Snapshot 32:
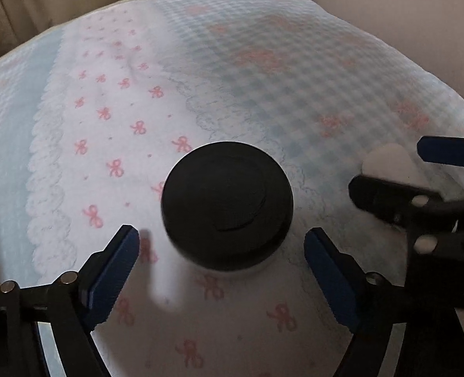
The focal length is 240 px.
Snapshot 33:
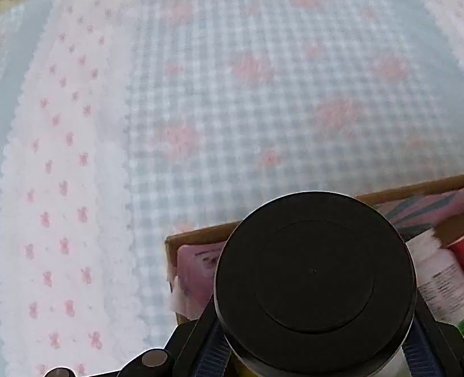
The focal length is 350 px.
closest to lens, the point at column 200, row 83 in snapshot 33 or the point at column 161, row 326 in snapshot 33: the point at column 161, row 326 in snapshot 33
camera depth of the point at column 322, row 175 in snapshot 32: 5.4 in
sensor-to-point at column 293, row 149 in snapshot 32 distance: 5.8 in
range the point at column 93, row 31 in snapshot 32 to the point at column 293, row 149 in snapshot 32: 11.3 in
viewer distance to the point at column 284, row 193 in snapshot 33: 12.7 in
